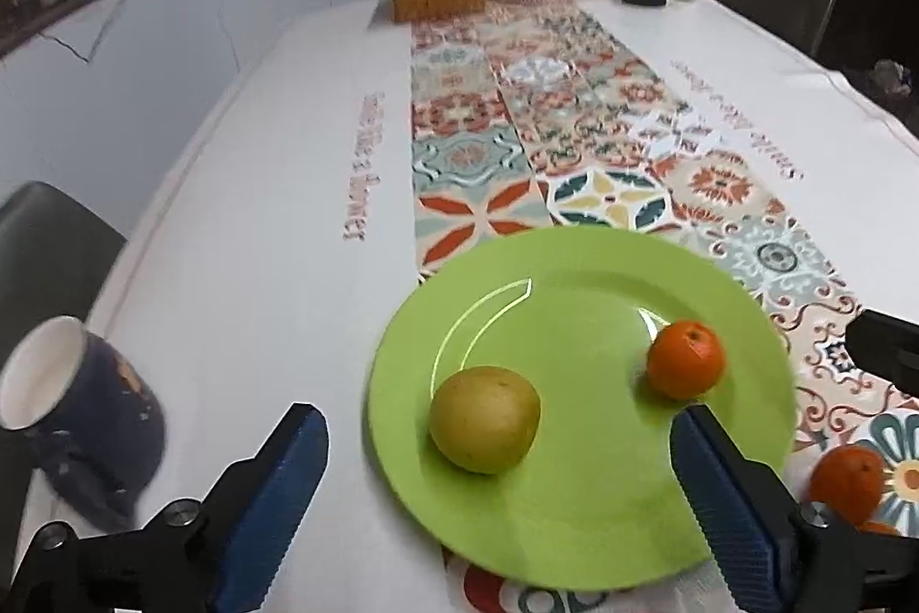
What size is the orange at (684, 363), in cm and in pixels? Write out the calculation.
Real size ≈ 4.0 cm
Opposite edges: (667, 397), (704, 324)
Size in the image = √((704 - 667)² + (397 - 324)²) = 82 px
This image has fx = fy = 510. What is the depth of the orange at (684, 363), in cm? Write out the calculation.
Depth = focal length · real size / size in the image = 510 · 4.0 / 82 = 24.9 cm
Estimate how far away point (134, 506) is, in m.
0.216
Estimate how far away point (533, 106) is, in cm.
50.4
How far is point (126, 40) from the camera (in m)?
0.947
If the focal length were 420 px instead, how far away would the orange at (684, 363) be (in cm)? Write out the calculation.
Depth = focal length · real size / size in the image = 420 · 4.0 / 82 = 20.5 cm
